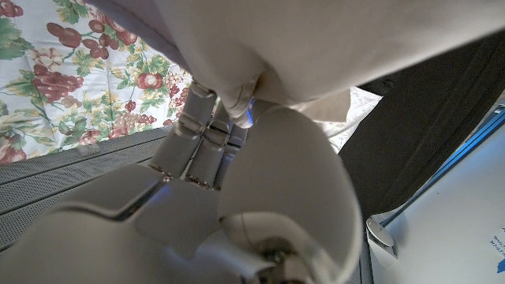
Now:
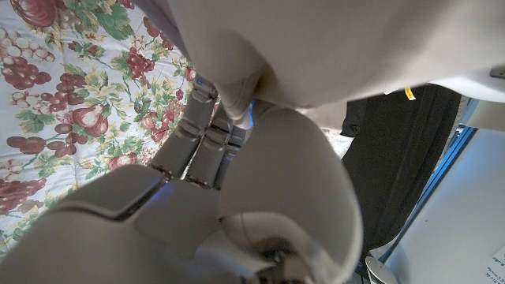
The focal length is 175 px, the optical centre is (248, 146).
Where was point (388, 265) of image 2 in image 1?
[388, 229]
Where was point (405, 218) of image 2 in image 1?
[416, 190]
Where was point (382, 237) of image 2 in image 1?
[387, 204]
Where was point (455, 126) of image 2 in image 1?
[497, 102]
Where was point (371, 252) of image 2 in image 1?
[373, 216]
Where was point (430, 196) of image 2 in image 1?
[448, 171]
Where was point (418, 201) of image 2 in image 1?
[433, 175]
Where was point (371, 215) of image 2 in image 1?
[380, 183]
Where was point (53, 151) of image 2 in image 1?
[89, 51]
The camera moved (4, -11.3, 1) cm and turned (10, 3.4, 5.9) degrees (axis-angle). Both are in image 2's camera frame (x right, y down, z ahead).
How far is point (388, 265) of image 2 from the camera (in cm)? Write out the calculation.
Match in image 1: (388, 229)
Lens distortion: small, but non-square pixels can throw off triangulation
Depth ≈ 159.8 cm
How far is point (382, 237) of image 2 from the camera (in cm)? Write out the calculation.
Match in image 1: (387, 204)
Lens distortion: small, but non-square pixels can throw off triangulation
Depth ≈ 163.9 cm
